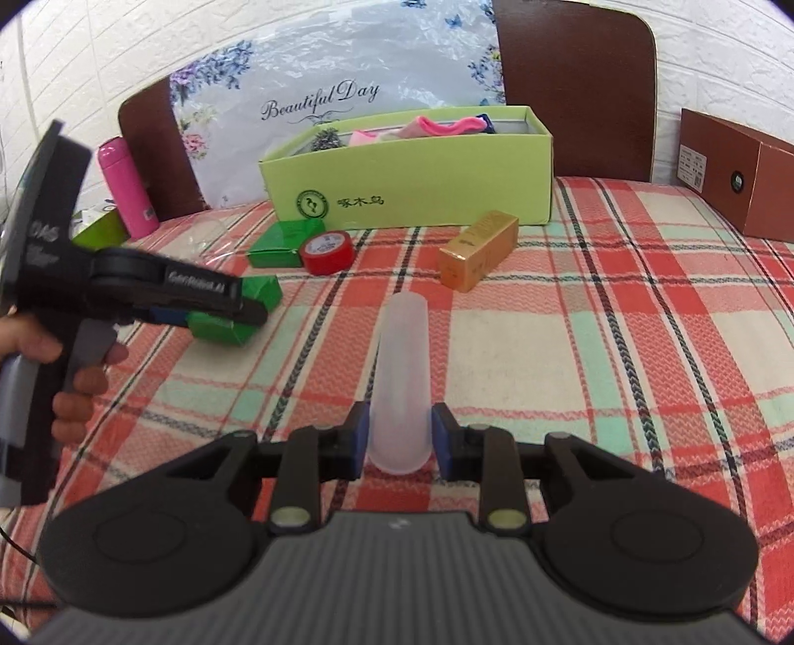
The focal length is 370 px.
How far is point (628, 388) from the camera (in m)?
0.177
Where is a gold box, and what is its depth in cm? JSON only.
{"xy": [479, 247], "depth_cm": 25.6}
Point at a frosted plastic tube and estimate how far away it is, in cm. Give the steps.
Location: (402, 376)
Opposite edges: (373, 381), (430, 384)
Apparent size = sqrt((430 - 373)**2 + (384 - 381)**2) = 57 px
Physical size ~ 2.2 cm
Depth = focal length * physical size / apparent size = 370 * 2.2 / 57 = 14.3 cm
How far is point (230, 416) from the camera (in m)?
0.201
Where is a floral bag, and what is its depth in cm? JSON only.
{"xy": [308, 99], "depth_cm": 41.6}
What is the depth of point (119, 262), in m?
0.128
